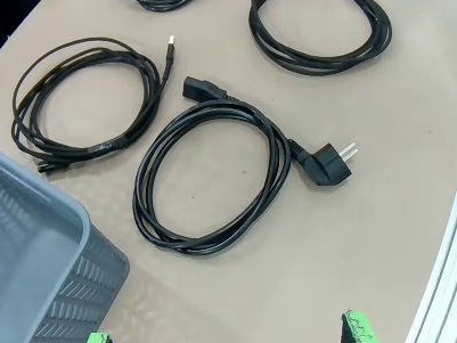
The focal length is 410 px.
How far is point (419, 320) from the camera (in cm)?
48.2
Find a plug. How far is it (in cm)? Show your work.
Location: (326, 169)
Edges: (322, 185), (324, 146)
Size in the image = √((324 − 322)² + (185 − 146)²) = 39 px
True size ≈ 3.6 cm
Depth = focal length × true size ÷ size in the image = 410 × 3.6 ÷ 39 = 37.8 cm
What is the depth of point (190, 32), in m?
0.459
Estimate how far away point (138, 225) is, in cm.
38.4
